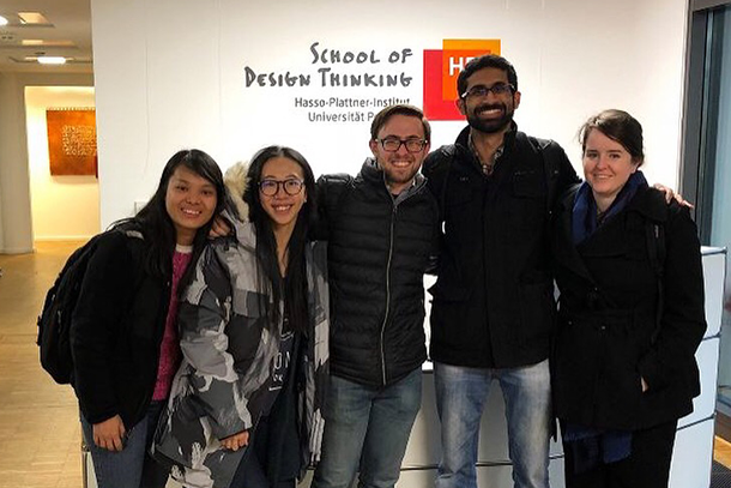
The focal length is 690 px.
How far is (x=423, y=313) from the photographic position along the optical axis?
2.12 m

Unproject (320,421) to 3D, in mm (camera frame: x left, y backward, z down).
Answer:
(129, -1979, 510)

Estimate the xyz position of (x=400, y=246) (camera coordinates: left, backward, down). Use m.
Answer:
(-0.10, -2.02, 0.01)

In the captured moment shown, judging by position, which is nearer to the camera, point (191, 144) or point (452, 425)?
point (452, 425)

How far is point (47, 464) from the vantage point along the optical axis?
3605 mm

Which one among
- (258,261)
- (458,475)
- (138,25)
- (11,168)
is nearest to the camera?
(258,261)

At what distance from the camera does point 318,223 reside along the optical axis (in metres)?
2.02

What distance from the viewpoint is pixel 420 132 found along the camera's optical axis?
2031mm

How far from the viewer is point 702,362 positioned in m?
2.94

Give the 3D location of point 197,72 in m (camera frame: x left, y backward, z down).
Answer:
(1.03, -4.21, -1.05)

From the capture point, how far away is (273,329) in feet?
6.09

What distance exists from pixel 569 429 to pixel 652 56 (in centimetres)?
320

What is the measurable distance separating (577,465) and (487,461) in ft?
1.68

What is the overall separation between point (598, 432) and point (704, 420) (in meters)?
1.26

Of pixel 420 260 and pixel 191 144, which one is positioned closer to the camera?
pixel 420 260

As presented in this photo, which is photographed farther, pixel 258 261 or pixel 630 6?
pixel 630 6

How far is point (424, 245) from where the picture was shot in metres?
2.07

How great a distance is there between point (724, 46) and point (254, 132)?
9.56 feet

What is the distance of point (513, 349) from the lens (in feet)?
6.79

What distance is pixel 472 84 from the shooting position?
2.16 metres

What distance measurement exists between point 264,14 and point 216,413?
308 cm

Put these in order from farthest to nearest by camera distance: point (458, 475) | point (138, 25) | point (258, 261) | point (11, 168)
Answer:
point (11, 168), point (138, 25), point (458, 475), point (258, 261)

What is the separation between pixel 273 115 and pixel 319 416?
274 cm
